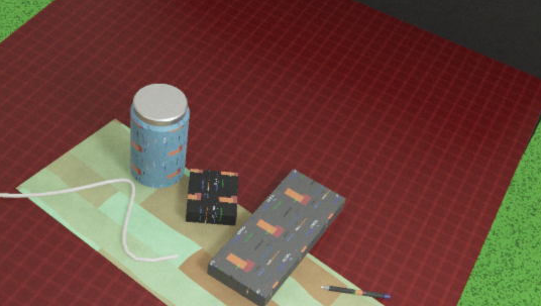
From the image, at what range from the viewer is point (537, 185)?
100.17 inches

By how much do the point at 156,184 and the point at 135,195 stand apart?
3.7 centimetres

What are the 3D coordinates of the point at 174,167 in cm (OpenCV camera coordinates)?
(-14.9, 2.2, 132.3)

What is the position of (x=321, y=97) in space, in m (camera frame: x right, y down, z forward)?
(0.093, -0.101, 1.550)

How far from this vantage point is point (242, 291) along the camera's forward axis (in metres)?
1.23

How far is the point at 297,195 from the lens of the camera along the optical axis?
134.2 cm

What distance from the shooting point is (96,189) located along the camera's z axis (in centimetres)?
133.4

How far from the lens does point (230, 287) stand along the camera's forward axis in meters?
1.24

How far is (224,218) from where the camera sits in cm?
130.7

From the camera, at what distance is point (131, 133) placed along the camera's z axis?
129.4 cm

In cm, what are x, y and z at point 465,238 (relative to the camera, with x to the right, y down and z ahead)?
(31.4, 13.8, 136.6)

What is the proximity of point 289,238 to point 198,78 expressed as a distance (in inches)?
15.85

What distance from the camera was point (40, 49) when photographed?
5.040ft

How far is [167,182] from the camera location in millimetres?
1340

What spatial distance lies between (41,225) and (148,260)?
0.563 ft

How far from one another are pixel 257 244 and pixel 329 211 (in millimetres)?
135
